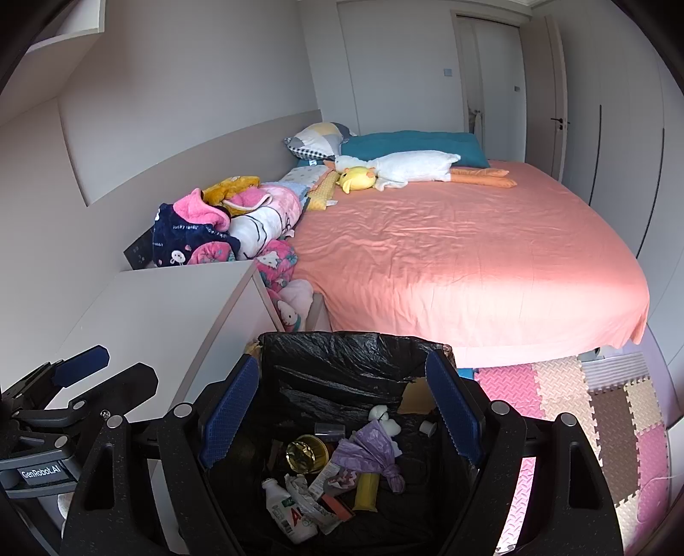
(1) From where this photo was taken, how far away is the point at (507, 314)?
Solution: 28.9 in
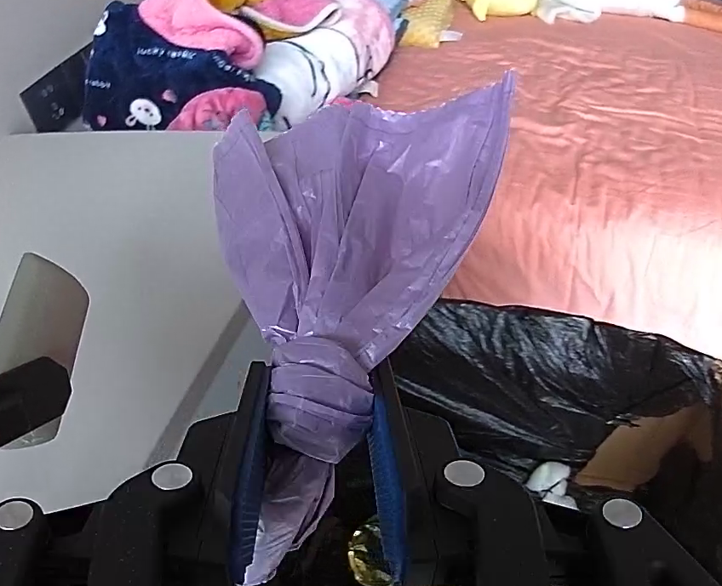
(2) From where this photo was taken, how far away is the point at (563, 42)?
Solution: 42.9 in
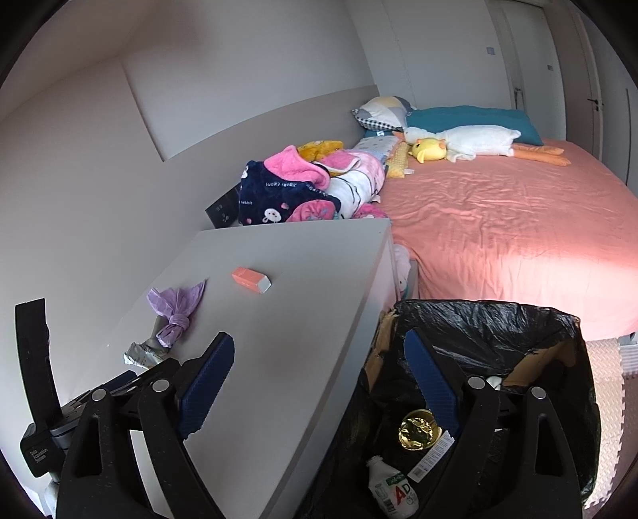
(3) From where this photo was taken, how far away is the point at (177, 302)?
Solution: 13.3 in
